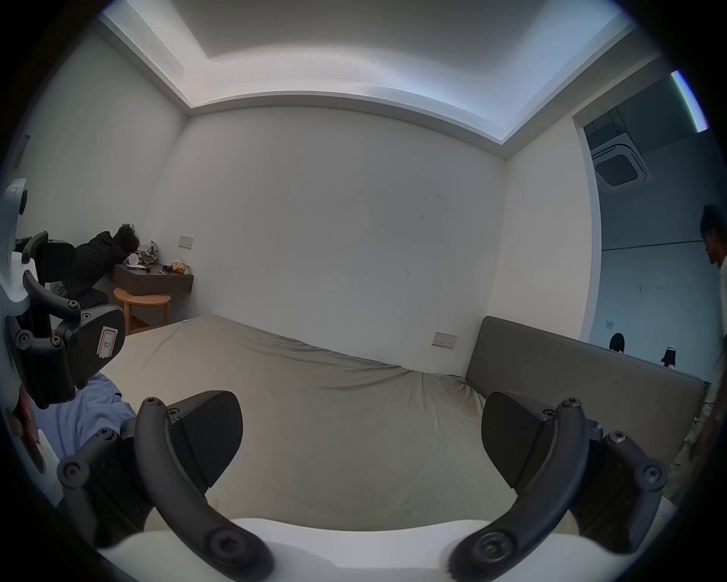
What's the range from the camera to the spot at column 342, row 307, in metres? In this image, the depth of the spot at column 342, row 307 is roughly 1.422 m.
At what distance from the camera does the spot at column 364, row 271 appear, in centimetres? Along the camera's viewing axis, the spot at column 364, row 271 is 141.4 cm out.
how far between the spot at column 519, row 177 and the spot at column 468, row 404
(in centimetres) Straight-line distance, the spot at column 519, row 177 to the spot at column 468, row 404: 163.8 cm.
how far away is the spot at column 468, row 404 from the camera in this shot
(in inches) The camera is separated from the spot at column 468, row 404 by 39.9 in.
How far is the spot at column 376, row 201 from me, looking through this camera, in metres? Relative to the camera, the spot at column 376, row 201 sits at a depth of 1.393 m.
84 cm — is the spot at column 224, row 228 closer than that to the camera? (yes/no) No.
